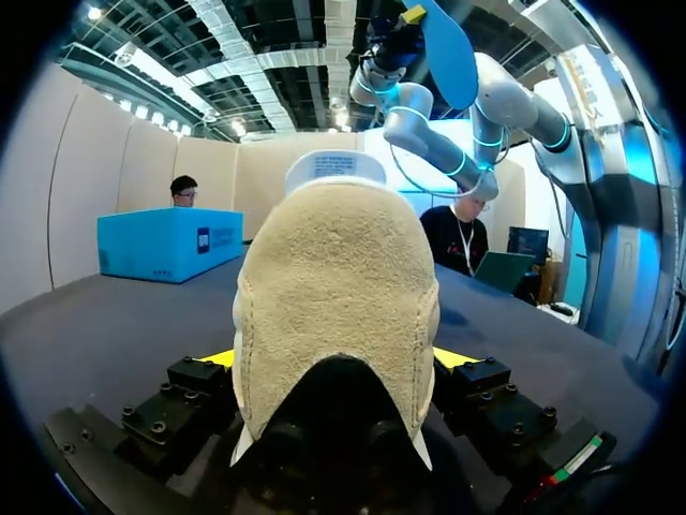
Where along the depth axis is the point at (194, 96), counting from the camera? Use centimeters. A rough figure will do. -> 390 cm
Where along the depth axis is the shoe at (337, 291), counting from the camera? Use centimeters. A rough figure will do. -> 6 cm
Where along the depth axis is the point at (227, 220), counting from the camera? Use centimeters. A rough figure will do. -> 55 cm
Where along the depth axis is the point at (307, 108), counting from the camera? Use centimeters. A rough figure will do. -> 577 cm
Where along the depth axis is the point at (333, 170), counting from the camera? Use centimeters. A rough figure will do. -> 15 cm
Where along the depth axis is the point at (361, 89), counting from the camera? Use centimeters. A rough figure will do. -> 44 cm
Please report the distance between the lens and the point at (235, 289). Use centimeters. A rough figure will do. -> 35 cm
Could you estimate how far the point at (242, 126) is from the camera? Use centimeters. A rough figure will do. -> 585 cm
